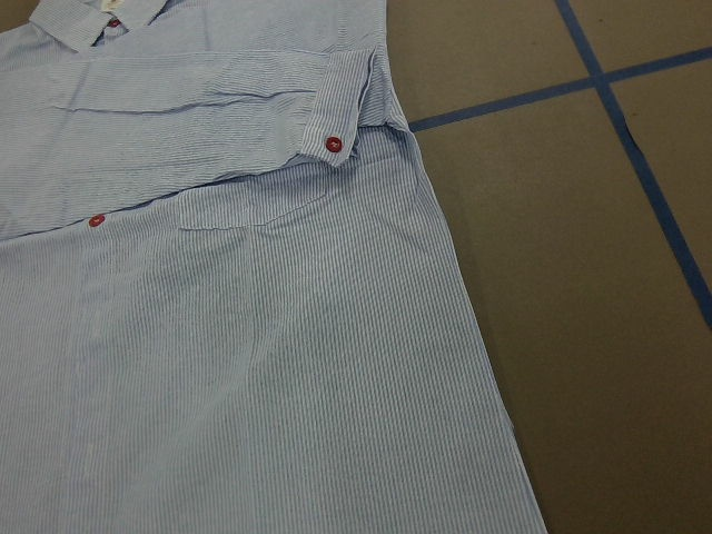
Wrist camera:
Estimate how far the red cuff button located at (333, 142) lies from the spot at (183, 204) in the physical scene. 12.4 cm
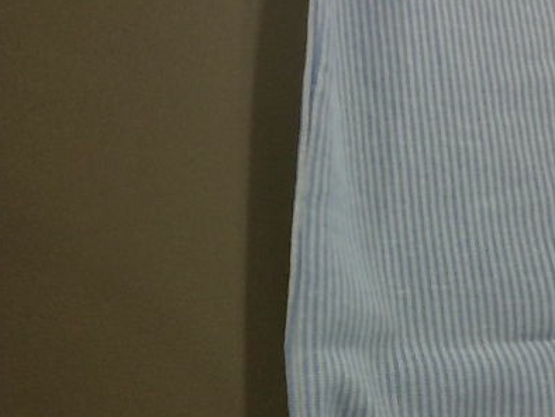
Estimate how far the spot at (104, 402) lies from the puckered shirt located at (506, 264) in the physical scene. 11.2 cm
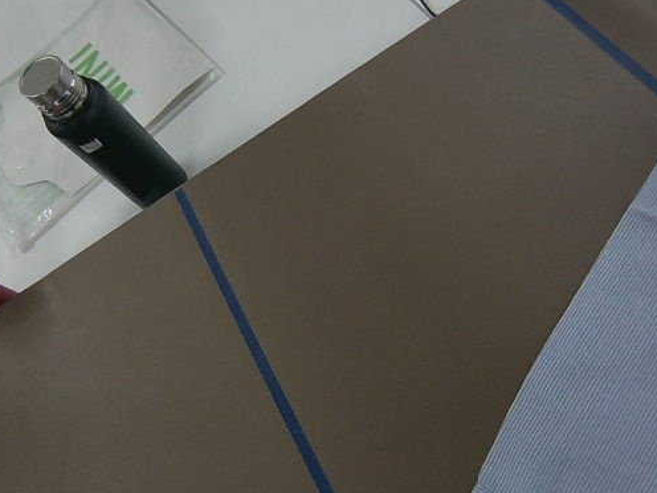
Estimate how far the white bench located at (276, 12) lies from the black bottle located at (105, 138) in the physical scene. 34.3 cm
